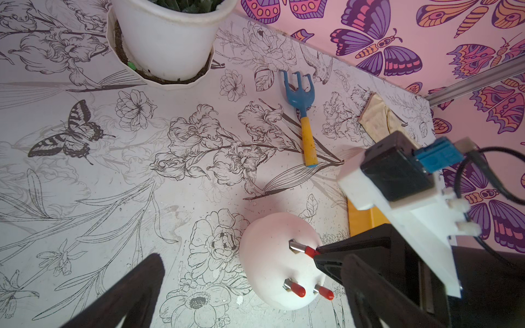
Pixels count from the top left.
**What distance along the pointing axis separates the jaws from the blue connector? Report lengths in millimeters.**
around 30 millimeters

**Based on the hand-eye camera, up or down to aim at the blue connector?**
up

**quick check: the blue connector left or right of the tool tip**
right

